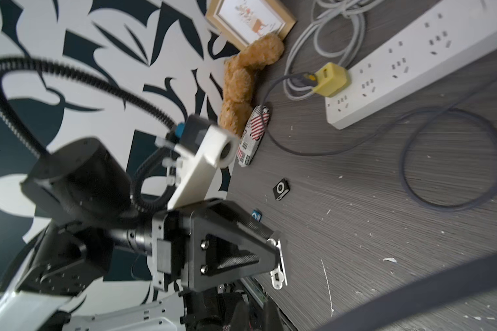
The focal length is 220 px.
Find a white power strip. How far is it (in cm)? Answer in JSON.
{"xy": [471, 23], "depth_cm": 22.5}
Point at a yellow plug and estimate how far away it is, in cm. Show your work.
Location: (332, 75)
Edge pixels: (320, 68), (338, 91)
Apparent span = sqrt((338 - 320)**2 + (91 - 68)**2) = 29 px
Physical span ~ 4.2 cm
Distance from the camera = focal length * physical span / apparent span = 220 * 4.2 / 29 = 31.9 cm
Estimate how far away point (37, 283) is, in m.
0.241
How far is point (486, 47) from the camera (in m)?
0.226
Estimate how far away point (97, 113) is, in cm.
55.7
